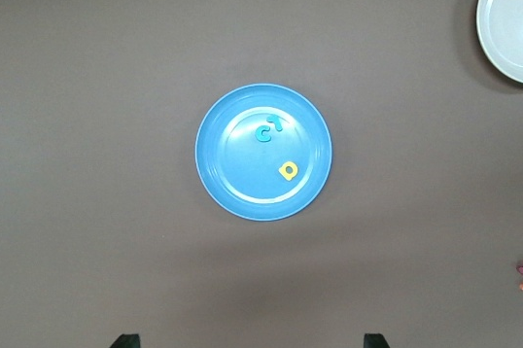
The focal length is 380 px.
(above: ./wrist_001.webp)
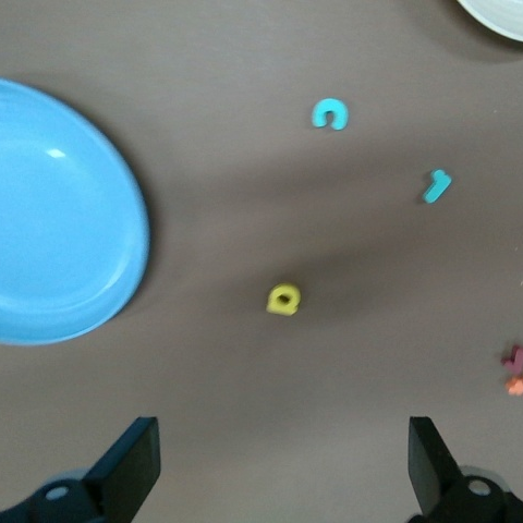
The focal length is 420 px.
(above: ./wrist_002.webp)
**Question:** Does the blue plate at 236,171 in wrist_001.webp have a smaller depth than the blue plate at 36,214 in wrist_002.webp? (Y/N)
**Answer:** N

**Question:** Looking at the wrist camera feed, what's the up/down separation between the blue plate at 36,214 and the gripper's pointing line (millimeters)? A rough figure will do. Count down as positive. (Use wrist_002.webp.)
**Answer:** -88

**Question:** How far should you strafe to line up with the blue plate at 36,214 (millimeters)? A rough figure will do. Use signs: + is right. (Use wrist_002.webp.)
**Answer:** -199

